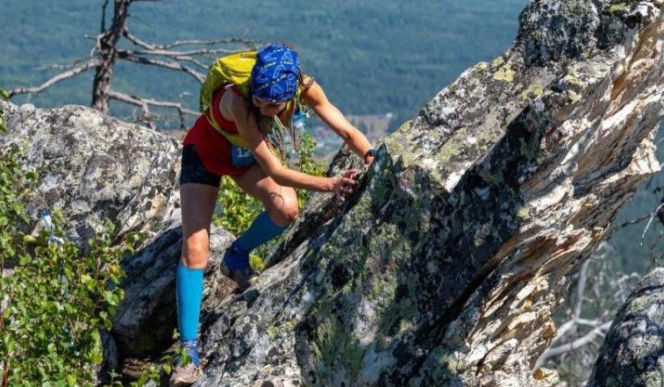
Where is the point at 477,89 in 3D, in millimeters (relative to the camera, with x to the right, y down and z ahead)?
(1230, -882, 9158)

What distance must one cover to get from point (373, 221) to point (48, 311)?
2544 millimetres

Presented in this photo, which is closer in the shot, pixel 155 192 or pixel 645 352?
pixel 645 352

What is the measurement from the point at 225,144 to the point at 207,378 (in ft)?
6.36

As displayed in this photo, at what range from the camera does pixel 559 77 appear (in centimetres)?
762

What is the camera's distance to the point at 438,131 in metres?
8.92

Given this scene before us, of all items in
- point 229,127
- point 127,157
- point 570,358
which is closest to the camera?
point 229,127

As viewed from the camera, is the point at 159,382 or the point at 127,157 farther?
the point at 127,157

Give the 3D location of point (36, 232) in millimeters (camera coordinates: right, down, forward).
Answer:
(-2732, 357, 9983)

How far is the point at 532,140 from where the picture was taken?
7542mm

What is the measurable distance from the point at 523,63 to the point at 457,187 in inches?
59.2

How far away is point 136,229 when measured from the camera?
1048 cm

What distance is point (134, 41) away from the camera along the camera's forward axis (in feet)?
60.1

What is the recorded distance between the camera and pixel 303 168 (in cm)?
1157

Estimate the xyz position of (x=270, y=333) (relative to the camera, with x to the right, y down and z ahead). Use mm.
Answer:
(-491, 1114, 8691)

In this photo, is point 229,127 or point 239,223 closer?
point 229,127

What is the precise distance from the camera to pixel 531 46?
29.0 ft

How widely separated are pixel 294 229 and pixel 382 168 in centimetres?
161

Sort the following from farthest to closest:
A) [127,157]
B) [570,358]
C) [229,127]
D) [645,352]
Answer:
[570,358] → [127,157] → [229,127] → [645,352]

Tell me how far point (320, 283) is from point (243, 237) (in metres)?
1.26

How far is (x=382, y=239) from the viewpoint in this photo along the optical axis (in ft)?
27.5

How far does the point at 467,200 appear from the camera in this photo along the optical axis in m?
8.00

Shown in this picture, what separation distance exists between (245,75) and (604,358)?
3.41 m
